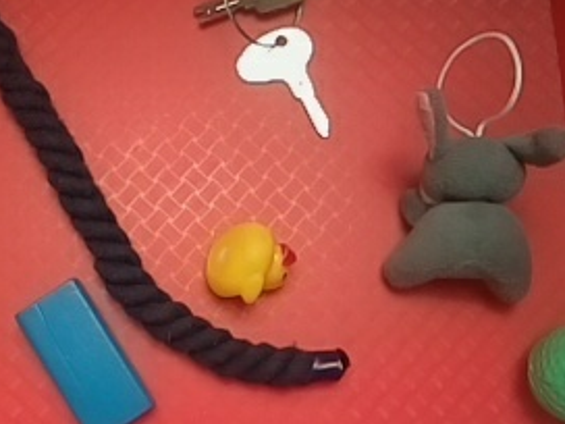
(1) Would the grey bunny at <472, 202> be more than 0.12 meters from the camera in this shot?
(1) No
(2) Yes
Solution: 2
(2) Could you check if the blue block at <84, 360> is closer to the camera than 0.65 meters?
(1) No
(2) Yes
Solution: 2
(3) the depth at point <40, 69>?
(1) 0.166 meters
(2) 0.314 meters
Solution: 2
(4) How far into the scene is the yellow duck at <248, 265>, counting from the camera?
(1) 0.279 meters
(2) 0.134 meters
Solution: 1
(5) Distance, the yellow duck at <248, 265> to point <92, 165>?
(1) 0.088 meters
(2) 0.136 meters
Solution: 1
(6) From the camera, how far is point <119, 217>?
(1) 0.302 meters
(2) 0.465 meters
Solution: 1
